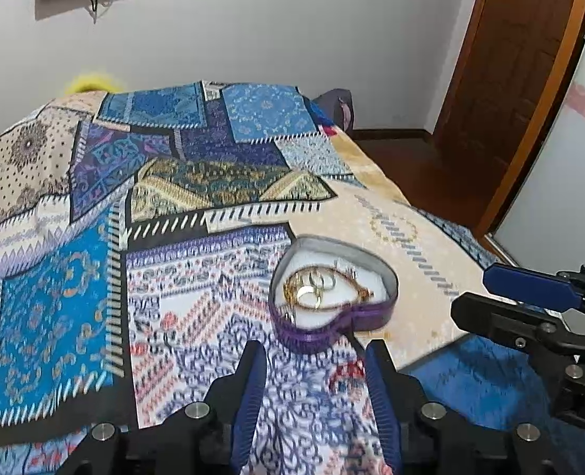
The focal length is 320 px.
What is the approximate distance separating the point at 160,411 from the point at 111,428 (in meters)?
0.133

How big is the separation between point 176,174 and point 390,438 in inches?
13.81

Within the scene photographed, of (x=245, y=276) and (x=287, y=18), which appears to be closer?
(x=245, y=276)

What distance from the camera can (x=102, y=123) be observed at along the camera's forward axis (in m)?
0.541

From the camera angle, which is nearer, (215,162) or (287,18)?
(215,162)

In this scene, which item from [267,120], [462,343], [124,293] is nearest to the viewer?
[462,343]

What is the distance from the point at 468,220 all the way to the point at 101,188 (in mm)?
1601

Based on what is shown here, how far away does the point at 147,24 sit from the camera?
997 mm

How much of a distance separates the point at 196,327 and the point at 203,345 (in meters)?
0.019

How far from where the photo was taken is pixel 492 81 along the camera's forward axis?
1.461 meters

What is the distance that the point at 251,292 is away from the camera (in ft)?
0.889

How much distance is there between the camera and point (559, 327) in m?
0.090

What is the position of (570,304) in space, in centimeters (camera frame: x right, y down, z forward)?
(14.2, 3.1, 11.7)

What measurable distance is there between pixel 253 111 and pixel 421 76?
61.71 inches

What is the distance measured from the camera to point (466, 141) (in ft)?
5.795

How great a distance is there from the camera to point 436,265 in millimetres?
290

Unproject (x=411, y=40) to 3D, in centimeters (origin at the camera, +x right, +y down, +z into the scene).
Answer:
(66.0, -116.9, 153.7)

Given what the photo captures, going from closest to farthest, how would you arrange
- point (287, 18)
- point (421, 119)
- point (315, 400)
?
1. point (315, 400)
2. point (287, 18)
3. point (421, 119)

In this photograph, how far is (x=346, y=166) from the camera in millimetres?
648

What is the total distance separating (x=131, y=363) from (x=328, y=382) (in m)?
0.141

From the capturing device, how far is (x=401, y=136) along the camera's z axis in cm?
204.0

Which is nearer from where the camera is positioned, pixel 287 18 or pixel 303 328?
pixel 303 328

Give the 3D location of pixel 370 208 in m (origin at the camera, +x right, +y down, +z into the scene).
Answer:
(0.089, -0.034, 0.363)
